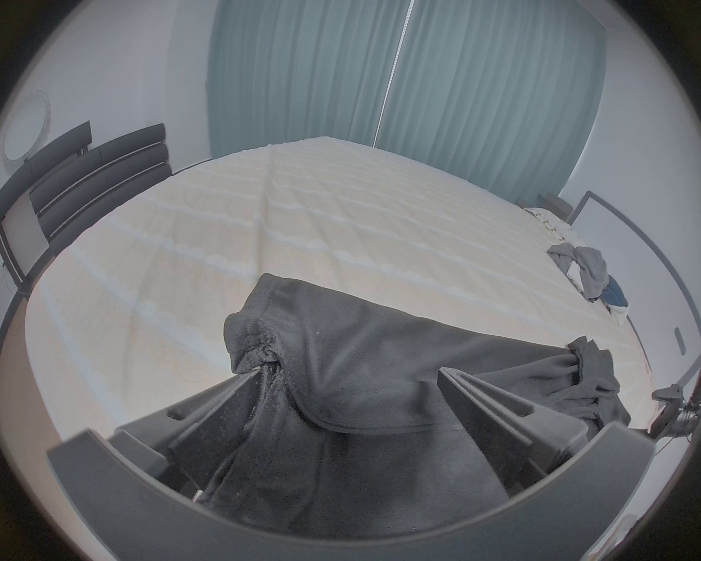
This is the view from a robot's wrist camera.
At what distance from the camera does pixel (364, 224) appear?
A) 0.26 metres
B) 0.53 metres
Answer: A
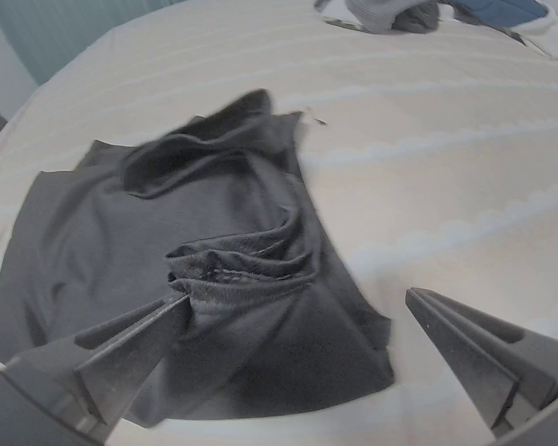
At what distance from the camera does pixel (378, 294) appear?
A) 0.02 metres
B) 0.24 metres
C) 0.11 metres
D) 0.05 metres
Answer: C
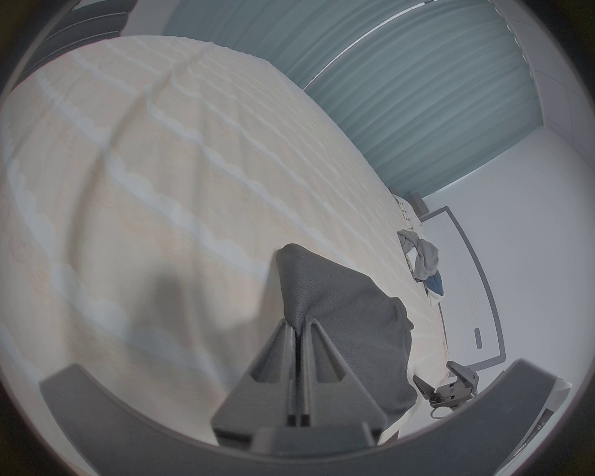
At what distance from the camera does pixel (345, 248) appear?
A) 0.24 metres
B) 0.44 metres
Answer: A
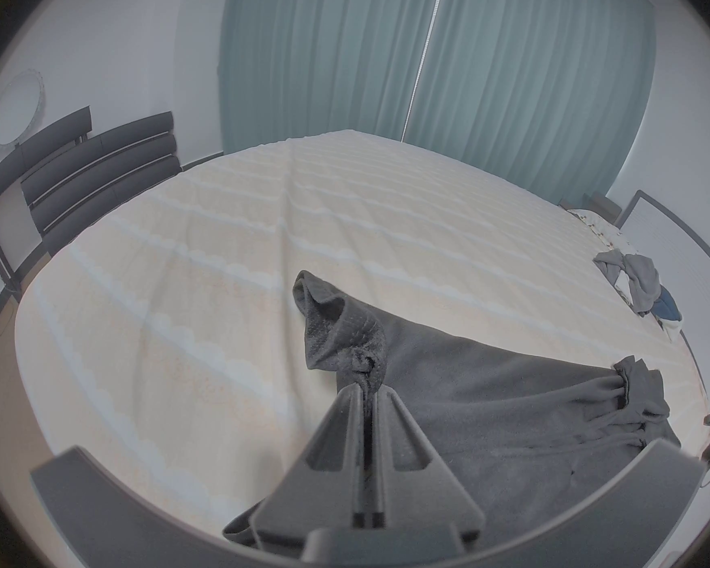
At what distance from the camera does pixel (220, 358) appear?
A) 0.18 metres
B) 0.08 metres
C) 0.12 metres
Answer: C
